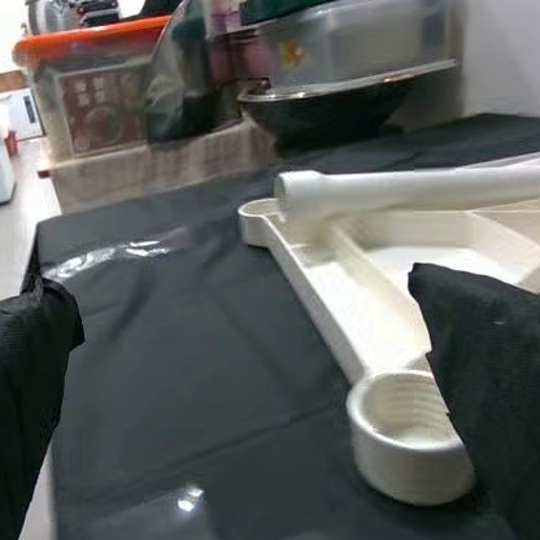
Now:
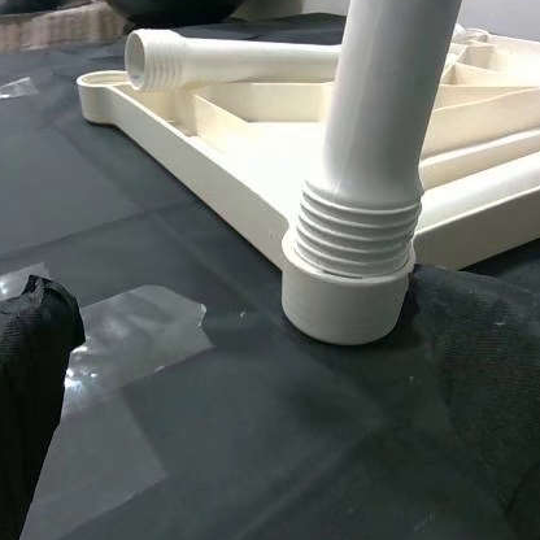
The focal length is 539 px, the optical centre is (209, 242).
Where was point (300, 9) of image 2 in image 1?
[461, 112]
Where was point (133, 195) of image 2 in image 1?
[290, 390]
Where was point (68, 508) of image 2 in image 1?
out of view
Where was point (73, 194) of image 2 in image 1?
[228, 385]
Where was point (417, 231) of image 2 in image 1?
out of view
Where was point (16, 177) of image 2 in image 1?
[172, 359]
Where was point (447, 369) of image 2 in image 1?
on the gripper
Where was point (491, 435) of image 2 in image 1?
on the gripper
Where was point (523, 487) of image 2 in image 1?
on the gripper
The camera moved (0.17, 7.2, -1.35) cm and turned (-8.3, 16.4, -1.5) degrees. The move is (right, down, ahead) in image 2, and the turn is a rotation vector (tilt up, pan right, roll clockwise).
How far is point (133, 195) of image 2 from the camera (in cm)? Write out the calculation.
Same point in image 1: (290, 390)
Lens distortion: small
Corrected for the turn = (290, 390) rotated by (8.3, -16.4, 1.5) degrees = (132, 308)
Shift in y = 308 − 195 = 113 px
Pixels from centre = 308 − 242 = 66 px
Depth = (focal length × move down − pixels from centre × move ahead) ÷ shift = (539 × 7.2 − 66 × (-1.35)) ÷ 113 = (3880.8 − (-89.1)) ÷ 113 = 3969.9 ÷ 113 = 35.1 cm
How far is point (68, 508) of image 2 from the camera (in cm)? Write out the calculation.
Same point in image 1: out of view, so can't triangulate
Depth by eye ≈ 16.5 cm
